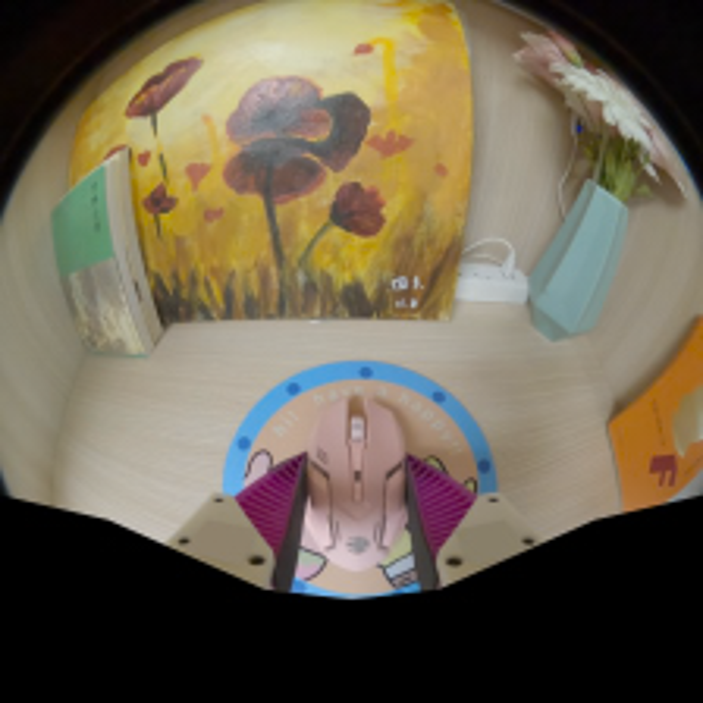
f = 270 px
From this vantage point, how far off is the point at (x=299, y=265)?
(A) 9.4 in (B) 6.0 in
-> A
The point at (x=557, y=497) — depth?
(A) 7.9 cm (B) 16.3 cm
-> B
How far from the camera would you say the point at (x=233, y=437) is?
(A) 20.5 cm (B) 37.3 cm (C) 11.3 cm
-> A
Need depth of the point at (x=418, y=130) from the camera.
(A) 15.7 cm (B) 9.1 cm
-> A
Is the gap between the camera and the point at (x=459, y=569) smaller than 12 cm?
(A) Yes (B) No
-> A
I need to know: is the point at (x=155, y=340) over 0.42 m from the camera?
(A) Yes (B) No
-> B
